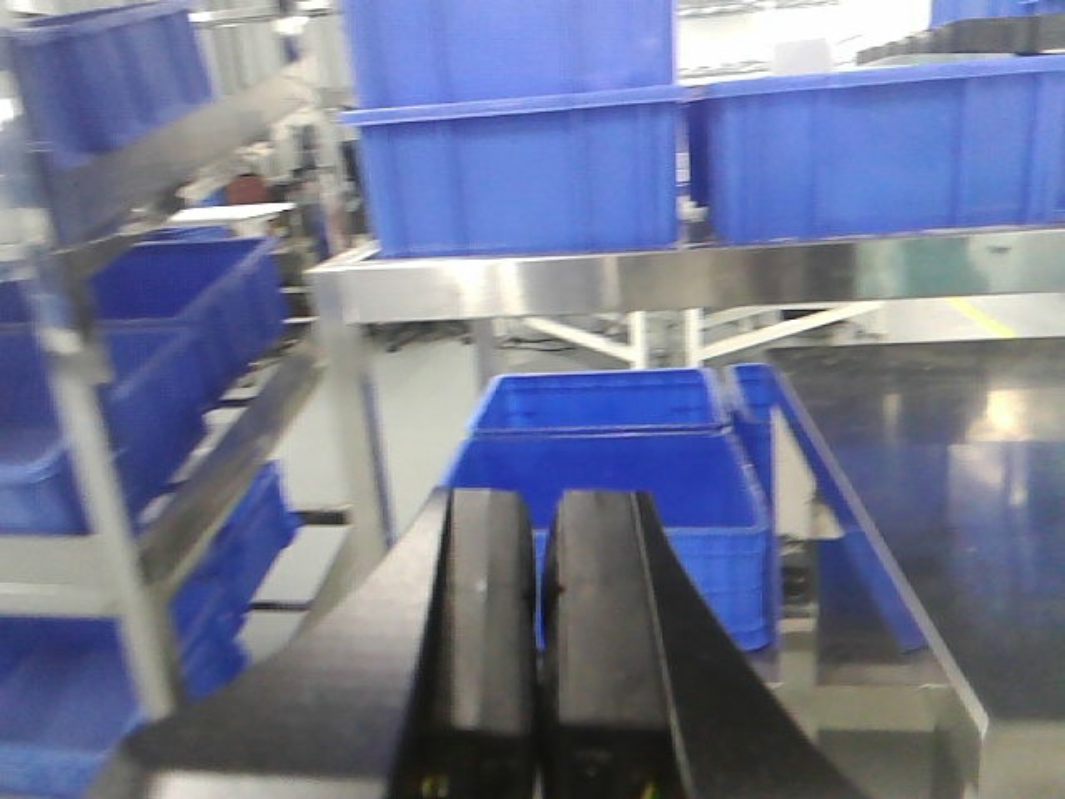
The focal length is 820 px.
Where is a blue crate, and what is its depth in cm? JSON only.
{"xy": [571, 173], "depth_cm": 83.8}
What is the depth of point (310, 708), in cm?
6.6
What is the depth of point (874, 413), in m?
0.640
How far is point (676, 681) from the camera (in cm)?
7.5
